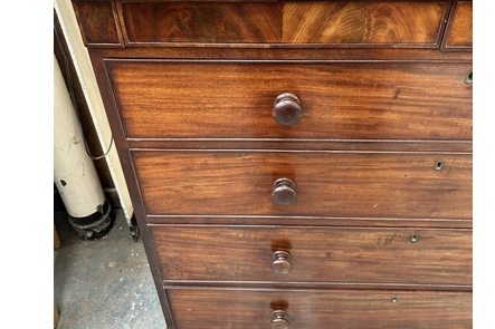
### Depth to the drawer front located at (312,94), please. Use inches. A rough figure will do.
~41 in

